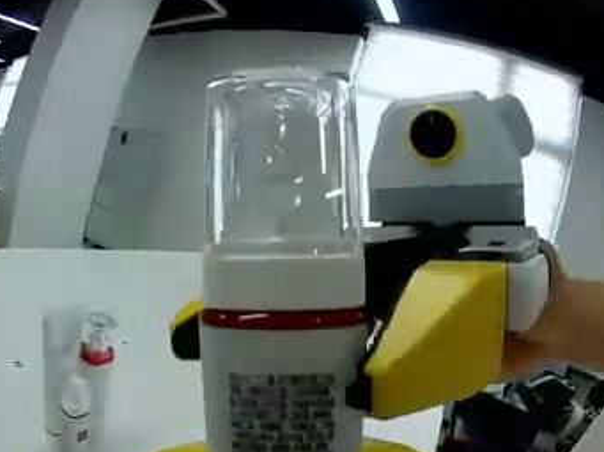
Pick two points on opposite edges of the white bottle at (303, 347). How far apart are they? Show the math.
Real span: about 2.9 cm
Edge pixels: (202, 347), (363, 347)
Apparent span = 363 - 202 = 161 px
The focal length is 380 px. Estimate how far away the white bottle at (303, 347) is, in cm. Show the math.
Distance from the camera = focal length * real span / apparent span = 380 * 2.9 / 161 = 6.8 cm
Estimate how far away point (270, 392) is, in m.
0.063
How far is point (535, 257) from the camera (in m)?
0.097
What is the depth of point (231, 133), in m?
0.068
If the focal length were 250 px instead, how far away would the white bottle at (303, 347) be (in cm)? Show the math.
Distance from the camera = focal length * real span / apparent span = 250 * 2.9 / 161 = 4.5 cm
